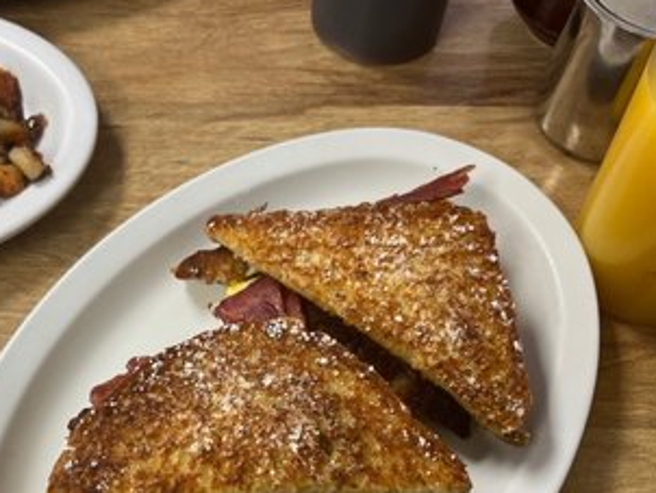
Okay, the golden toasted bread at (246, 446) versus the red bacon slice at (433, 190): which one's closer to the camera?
That's the golden toasted bread.

